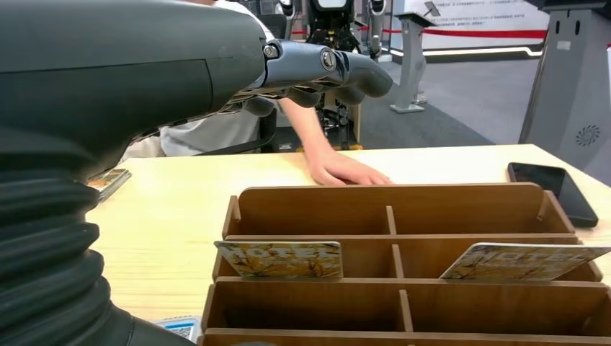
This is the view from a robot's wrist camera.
Q1. Need depth of point x=337, y=198 from the camera. [metres] Digits only.
A1. 0.190

Q2. Taking depth into account, what's the distance between point x=269, y=204 and point x=400, y=190? [metres] Digits only.
A2. 0.080

Q3. How far is point x=261, y=192 from where the picture was taken? [metres] Digits only.
A3. 0.193

Q4. depth of point x=269, y=204
[metres] Digits only.
A4. 0.196

Q5. Could you estimate how far point x=400, y=190 is from the camera? [metres] Digits only.
A5. 0.183

Q6. For the log: distance between point x=337, y=198 and point x=261, y=192? [metres] Digits only.
A6. 0.047

